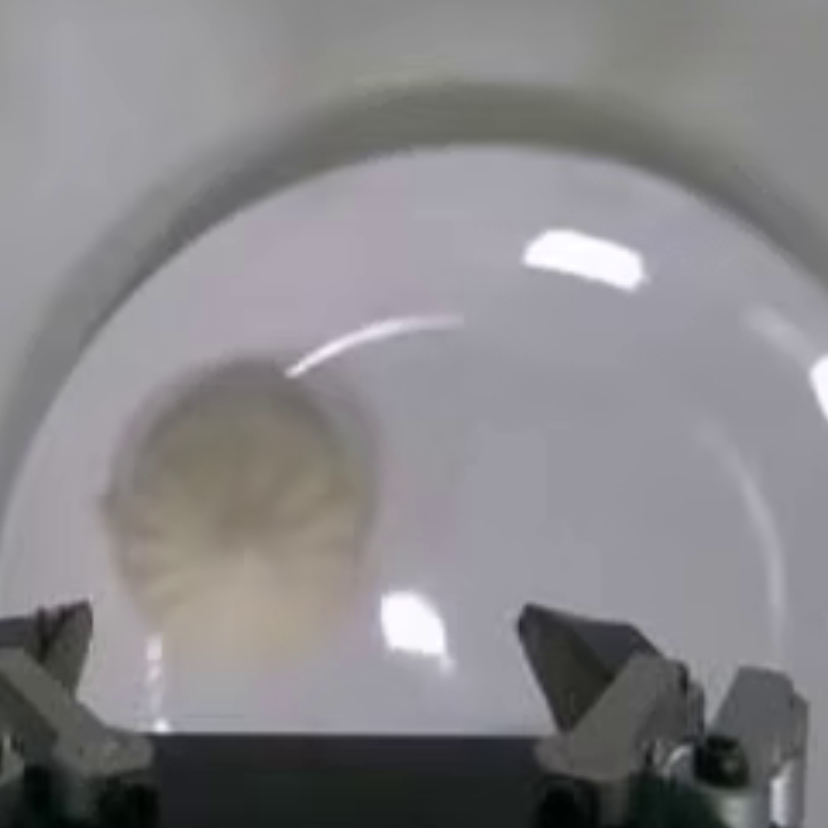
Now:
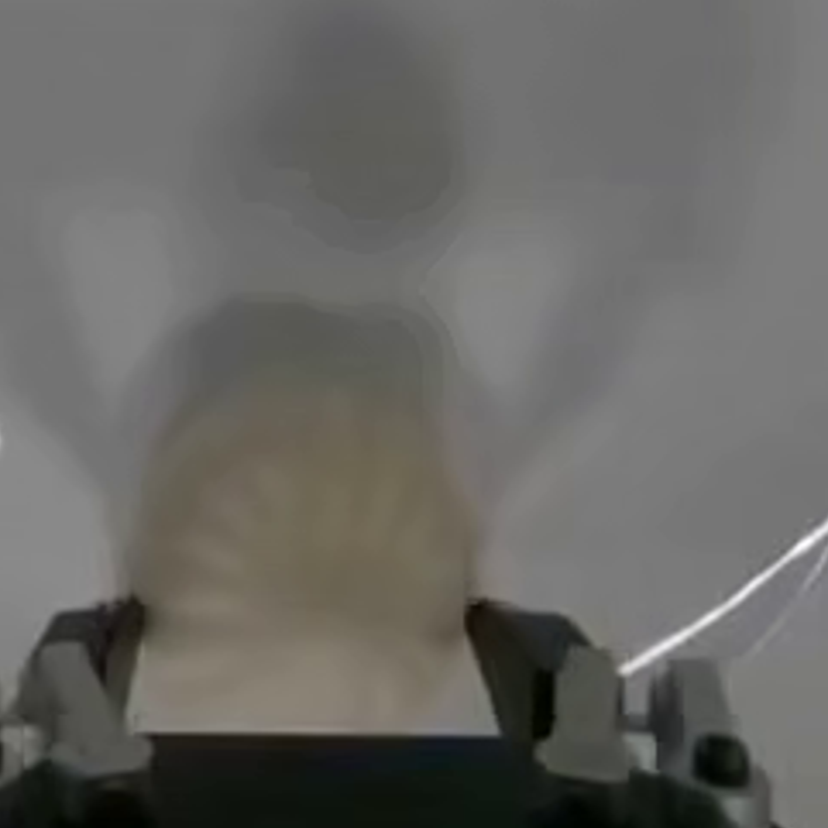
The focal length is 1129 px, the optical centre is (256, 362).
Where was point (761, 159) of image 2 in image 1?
[806, 614]
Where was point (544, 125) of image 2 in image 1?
[657, 601]
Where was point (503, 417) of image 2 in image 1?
hidden
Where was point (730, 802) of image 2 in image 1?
on the gripper
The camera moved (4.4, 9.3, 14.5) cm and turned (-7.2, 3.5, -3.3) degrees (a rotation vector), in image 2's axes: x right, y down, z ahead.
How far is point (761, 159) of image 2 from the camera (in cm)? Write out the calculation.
In image 1: (806, 614)
Lens distortion: small
Without the rotation = (806, 614) rotated by (7.2, -3.5, 3.3) degrees = (702, 491)
Disparity in y = 491 − 159 = 332 px
Pixels from centre = 491 − 362 = 129 px
Depth = (focal length × move down − pixels from centre × move ahead) / disparity = (1129 × 9.3 − 129 × 14.5) / 332 = (10499.7 − 1870.5) / 332 = 8629.2 / 332 = 26.0 cm
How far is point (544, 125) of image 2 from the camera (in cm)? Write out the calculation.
In image 1: (657, 601)
Lens distortion: small
Without the rotation = (657, 601) rotated by (7.2, -3.5, 3.3) degrees = (564, 473)
Disparity in y = 473 − 125 = 348 px
Pixels from centre = 473 − 362 = 111 px
Depth = (focal length × move down − pixels from centre × move ahead) / disparity = (1129 × 9.3 − 111 × 14.5) / 348 = (10499.7 − 1609.5) / 348 = 8890.2 / 348 = 25.5 cm
